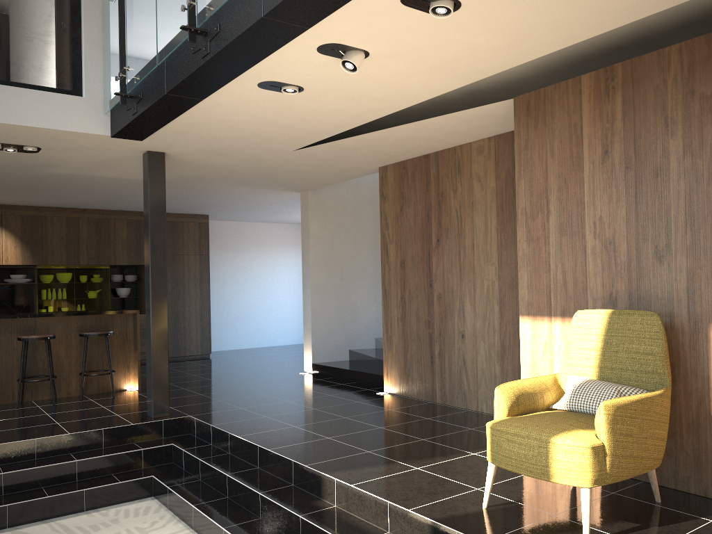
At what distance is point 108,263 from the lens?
419 inches

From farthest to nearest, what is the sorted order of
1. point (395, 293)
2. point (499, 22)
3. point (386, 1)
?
point (395, 293), point (499, 22), point (386, 1)

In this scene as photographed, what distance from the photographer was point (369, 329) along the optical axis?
9423mm

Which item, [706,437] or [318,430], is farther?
[318,430]

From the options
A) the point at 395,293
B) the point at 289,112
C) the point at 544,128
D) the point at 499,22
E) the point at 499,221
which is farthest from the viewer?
the point at 395,293

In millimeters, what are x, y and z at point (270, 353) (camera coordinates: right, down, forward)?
(-1654, 1517, 11971)

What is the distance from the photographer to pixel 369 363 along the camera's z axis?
27.7 ft

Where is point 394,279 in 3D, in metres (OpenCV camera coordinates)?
(0.45, 0.04, 7.17)

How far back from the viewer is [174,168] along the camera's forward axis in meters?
7.18

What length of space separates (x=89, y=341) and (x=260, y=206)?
395 cm

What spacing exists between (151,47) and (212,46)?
3.27 ft

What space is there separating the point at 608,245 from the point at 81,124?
176 inches

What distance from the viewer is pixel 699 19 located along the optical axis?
13.6ft

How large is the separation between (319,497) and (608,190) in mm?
2849

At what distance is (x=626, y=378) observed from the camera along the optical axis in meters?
3.63

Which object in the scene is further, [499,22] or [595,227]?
[595,227]

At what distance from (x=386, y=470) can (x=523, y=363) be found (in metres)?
1.32

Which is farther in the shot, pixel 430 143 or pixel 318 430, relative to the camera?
pixel 430 143

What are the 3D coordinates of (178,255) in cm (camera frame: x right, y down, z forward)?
(-328, -37, 1137)

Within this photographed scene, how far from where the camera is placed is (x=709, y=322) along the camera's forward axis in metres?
3.57

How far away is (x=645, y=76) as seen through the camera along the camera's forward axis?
3.86m

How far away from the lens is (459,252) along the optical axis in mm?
6312

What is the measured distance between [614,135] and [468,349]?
110 inches
